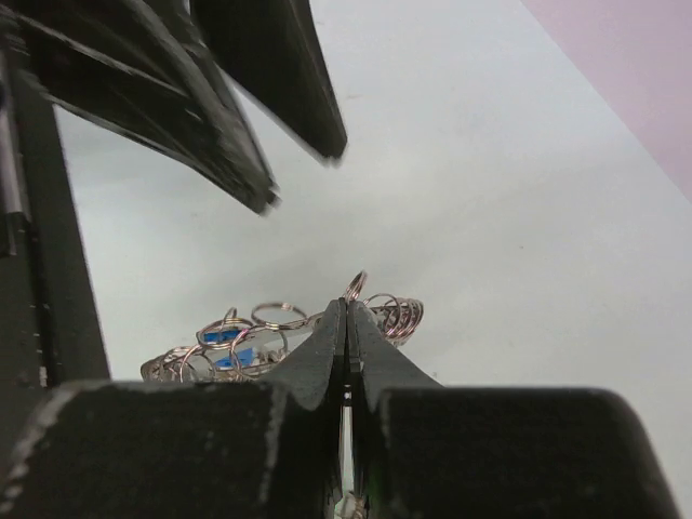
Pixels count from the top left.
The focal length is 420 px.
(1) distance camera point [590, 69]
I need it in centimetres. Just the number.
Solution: 61.8
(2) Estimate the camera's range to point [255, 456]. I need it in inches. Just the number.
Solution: 1.2
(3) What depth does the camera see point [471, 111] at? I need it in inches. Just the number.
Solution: 21.5
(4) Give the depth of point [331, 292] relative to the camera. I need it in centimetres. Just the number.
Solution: 39.3
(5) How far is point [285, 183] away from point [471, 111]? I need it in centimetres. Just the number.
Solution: 27.4
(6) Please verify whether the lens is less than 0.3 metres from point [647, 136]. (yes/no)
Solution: No.
